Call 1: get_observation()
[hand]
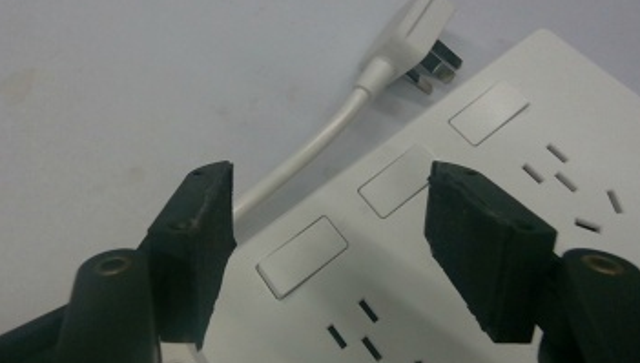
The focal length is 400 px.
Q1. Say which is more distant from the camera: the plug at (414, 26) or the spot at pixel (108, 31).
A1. spot at pixel (108, 31)

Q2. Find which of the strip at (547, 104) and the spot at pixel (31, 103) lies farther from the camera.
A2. spot at pixel (31, 103)

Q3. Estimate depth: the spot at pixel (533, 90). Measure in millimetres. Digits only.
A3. 154

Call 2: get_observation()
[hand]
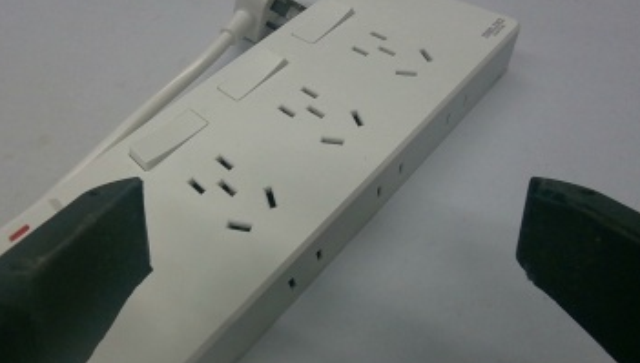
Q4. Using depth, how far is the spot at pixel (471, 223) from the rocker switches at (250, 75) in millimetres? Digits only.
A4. 102

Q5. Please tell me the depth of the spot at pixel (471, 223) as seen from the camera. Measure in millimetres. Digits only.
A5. 145

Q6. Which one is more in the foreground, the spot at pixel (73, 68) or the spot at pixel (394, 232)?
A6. spot at pixel (394, 232)

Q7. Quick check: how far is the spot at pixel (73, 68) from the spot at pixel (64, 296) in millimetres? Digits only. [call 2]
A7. 205

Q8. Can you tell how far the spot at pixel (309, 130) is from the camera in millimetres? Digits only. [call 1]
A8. 178

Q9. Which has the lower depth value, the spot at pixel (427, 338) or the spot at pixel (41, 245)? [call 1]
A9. spot at pixel (427, 338)

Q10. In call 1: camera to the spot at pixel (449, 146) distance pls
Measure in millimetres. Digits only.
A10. 146

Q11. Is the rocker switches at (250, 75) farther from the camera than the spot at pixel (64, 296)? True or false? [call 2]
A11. True.

